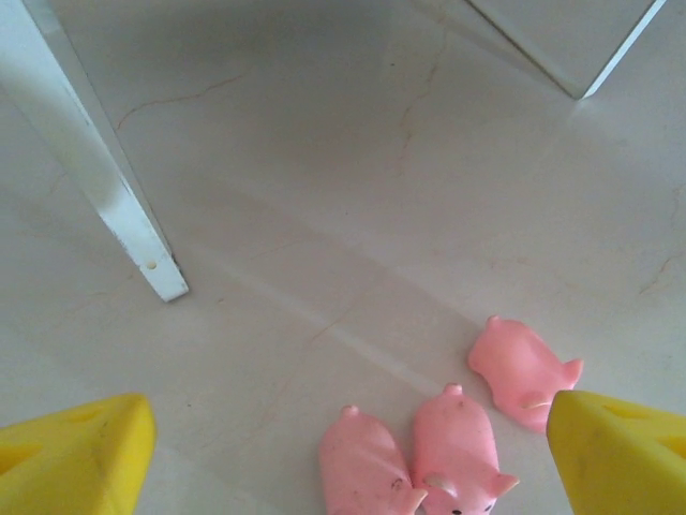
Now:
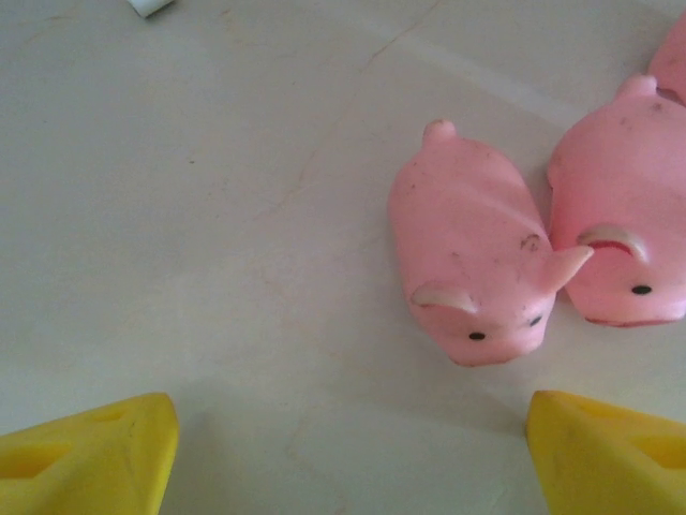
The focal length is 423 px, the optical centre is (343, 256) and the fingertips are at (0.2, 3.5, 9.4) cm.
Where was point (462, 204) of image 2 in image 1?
[360, 460]
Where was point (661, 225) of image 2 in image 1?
[463, 474]
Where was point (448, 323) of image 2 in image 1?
out of view
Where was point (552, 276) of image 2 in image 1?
[407, 507]
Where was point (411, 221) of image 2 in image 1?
[331, 469]
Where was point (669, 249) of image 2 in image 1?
[467, 490]
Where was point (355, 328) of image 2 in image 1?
out of view
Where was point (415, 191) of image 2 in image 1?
[334, 451]
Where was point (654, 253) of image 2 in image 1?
[460, 492]
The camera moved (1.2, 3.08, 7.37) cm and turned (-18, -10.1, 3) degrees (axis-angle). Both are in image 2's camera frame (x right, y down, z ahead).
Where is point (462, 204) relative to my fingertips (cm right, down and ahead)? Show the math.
Match in image 1: (360, 460)
Lens distortion: small
Corrected for the turn = (360, 460) rotated by (18, 10.1, -3) degrees = (438, 313)
Disparity in y = 313 - 204 = 109 px
Pixels from centre = 313 - 256 = 57 px
Depth = (focal length * move down - pixels from centre * move ahead) / disparity = (423 * 3.08 - 57 * 7.37) / 109 = (1302.84 - 420.09) / 109 = 882.75 / 109 = 8.1 cm
Right of the camera = (x - centre x) * depth / focal length = (462 - 343) * 8.1 / 423 = 2.3 cm
Down from the camera = (y - centre y) * depth / focal length = (204 - 256) * 8.1 / 423 = -1.0 cm
From the fingertips = (right, down, depth) - fingertips = (2.3, -1.0, 8.1) - (0.2, 3.5, 9.4) = (2.1, -4.5, -1.3) cm
Would the fingertips close on that exact spot? no
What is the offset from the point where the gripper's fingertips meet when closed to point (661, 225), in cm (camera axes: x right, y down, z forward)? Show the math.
Match in image 1: (463, 474)
Lens distortion: small
Corrected for the turn = (463, 474) rotated by (18, 10.1, -3) degrees = (540, 325)
Disparity in x = 540 - 661 = -121 px
Pixels from centre = 540 - 343 = 197 px
Depth = (focal length * move right - pixels from centre * move ahead) / disparity = (423 * 1.2 - 197 * 7.37) / (-121) = (507.6 - 1451.89) / (-121) = -944.29 / (-121) = 7.8 cm
Right of the camera = (x - centre x) * depth / focal length = (661 - 343) * 7.8 / 423 = 5.9 cm
Down from the camera = (y - centre y) * depth / focal length = (225 - 256) * 7.8 / 423 = -0.6 cm
From the fingertips = (right, down, depth) - fingertips = (5.9, -0.6, 7.8) - (0.2, 3.5, 9.4) = (5.7, -4.1, -1.6) cm
Would the fingertips close on that exact spot? no
